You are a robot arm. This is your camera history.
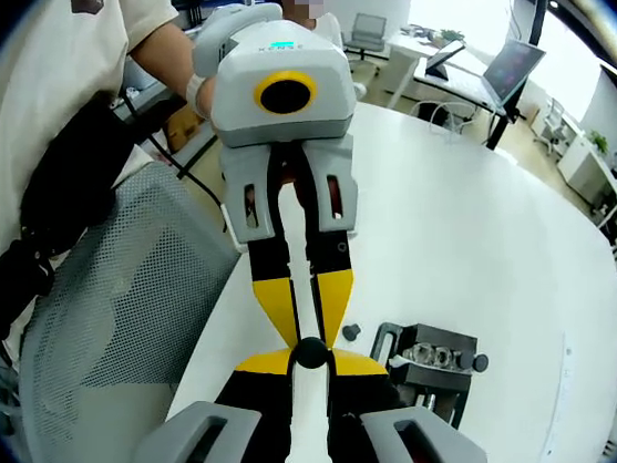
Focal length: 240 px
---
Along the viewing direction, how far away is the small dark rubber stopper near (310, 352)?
115 mm
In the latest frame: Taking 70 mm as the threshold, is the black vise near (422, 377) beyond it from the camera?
yes
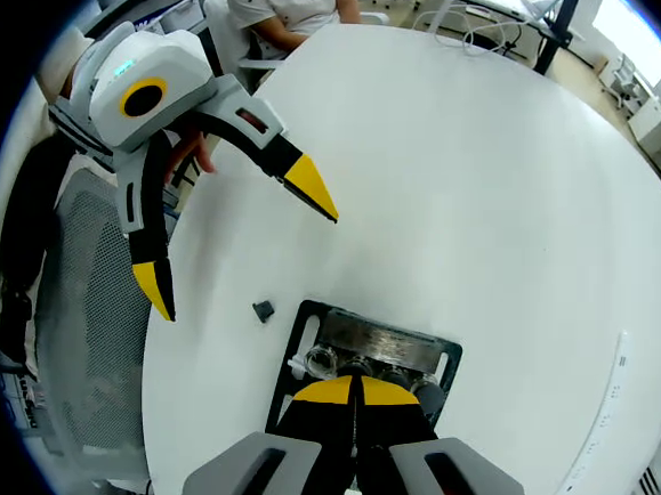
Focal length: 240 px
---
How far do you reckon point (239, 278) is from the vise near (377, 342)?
139 mm
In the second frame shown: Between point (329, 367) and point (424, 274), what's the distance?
107 mm
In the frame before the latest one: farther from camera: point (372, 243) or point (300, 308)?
point (372, 243)
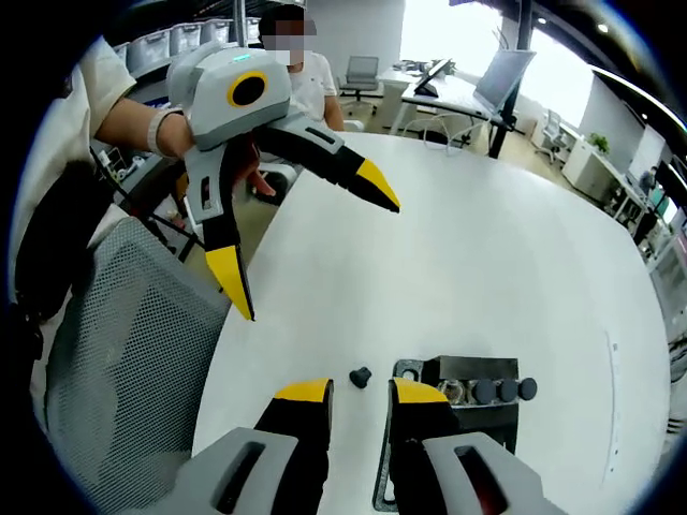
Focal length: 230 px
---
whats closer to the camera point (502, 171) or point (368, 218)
point (368, 218)
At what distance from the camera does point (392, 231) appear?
292 mm
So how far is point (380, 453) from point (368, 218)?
277 mm
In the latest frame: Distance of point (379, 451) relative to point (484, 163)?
580 mm
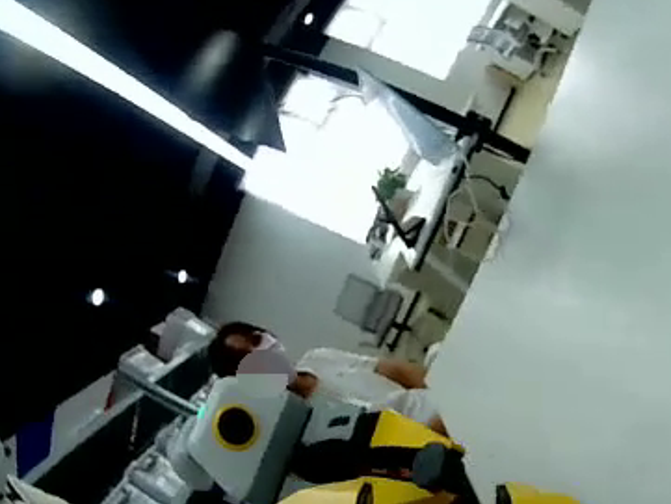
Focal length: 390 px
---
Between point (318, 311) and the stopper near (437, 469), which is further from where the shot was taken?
point (318, 311)
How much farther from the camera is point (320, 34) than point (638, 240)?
3382 mm
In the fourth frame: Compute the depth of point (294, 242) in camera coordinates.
3840 mm
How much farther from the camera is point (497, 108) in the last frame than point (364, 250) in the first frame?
3258 mm
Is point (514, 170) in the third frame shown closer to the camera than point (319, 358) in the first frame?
no
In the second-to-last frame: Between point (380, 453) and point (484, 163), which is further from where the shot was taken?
point (484, 163)
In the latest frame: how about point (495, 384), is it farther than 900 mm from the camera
no
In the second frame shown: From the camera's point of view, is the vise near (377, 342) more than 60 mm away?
yes
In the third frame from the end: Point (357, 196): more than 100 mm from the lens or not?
yes
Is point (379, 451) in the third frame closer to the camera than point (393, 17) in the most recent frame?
yes
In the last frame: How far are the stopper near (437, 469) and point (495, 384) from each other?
319 mm
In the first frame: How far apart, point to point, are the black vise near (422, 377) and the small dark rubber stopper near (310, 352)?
137 mm
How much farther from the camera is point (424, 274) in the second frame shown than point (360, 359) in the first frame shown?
92 mm
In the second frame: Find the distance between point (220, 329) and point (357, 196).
175 mm
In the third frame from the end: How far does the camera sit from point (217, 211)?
235 mm
